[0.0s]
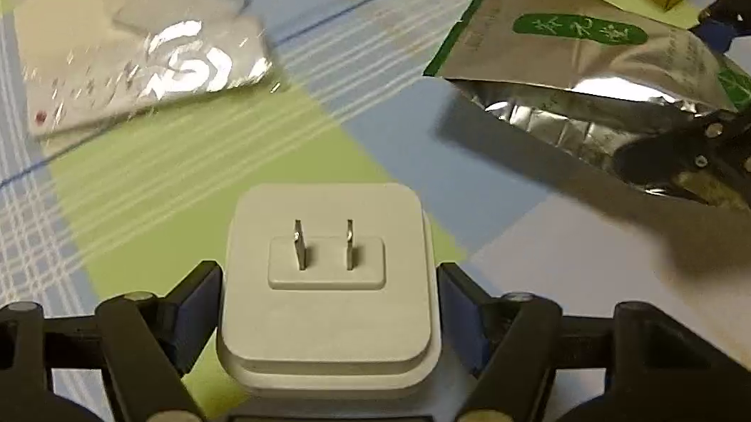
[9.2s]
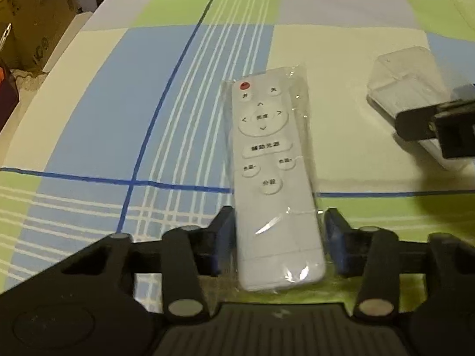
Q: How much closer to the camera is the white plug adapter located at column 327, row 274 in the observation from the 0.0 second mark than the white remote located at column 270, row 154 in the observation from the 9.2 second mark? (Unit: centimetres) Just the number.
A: 4.0
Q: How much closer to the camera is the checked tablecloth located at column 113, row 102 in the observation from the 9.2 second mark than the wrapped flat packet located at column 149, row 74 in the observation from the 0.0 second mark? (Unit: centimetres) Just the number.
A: 6.0
